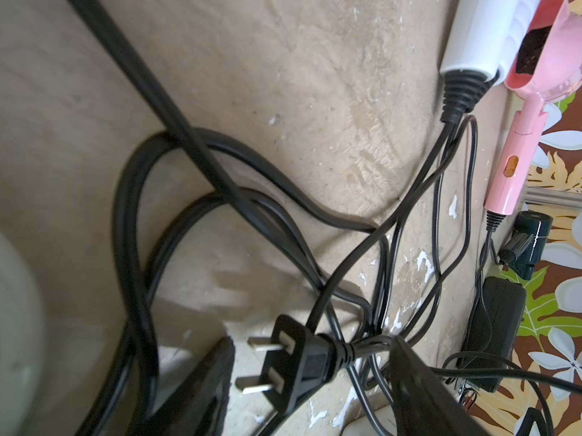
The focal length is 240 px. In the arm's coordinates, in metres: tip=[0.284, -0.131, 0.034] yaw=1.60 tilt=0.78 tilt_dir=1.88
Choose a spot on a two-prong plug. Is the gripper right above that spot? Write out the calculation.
Two-prong plug: at (295, 363)
Going straight down, the gripper lands at: (314, 352)
Offset right in the picture: about -0.011 m
Offset up in the picture: about 0.004 m
Picture right, in the arm's axes = (cos(yaw), sin(yaw)) = (cos(1.60), sin(1.60)) = (-0.029, 1.000)
Picture up, in the arm's axes = (-sin(yaw), cos(yaw)) = (-1.000, -0.029)
Move = offset right * picture right + offset up * picture up = -0.011 * (-0.029, 1.000) + 0.004 * (-1.000, -0.029) = (-0.004, -0.011) m
Goal = tip + move = (0.284, -0.131) + (-0.004, -0.011) = (0.280, -0.142) m
Distance to move = sqrt((-0.004)^2 + (-0.011)^2) = 0.012 m
Lined up (within 0.02 m)? 0.012 < 0.02, so yes
